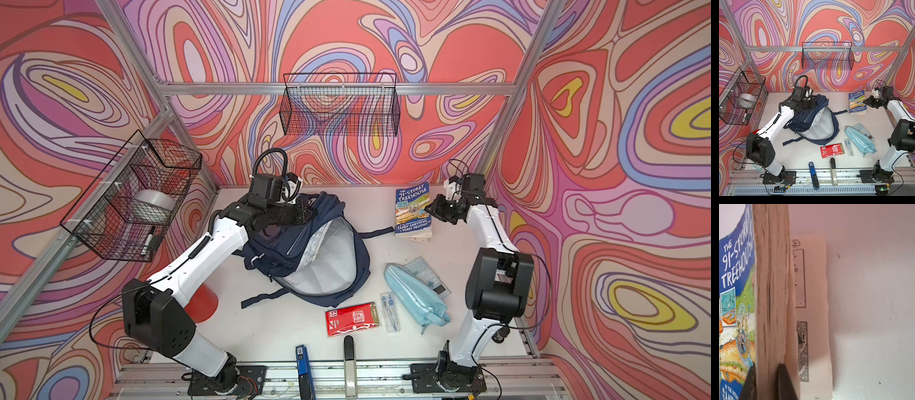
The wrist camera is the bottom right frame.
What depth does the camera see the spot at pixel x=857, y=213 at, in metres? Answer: I'd estimate 0.203 m.
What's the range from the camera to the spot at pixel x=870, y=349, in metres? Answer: Roughly 0.201 m.
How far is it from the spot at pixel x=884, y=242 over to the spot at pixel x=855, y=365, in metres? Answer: Straight line: 0.137 m.
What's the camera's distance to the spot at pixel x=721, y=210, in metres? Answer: About 0.267 m.
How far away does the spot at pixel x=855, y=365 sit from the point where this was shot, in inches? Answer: Maybe 8.1 in.
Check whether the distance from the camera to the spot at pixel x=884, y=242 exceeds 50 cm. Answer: no
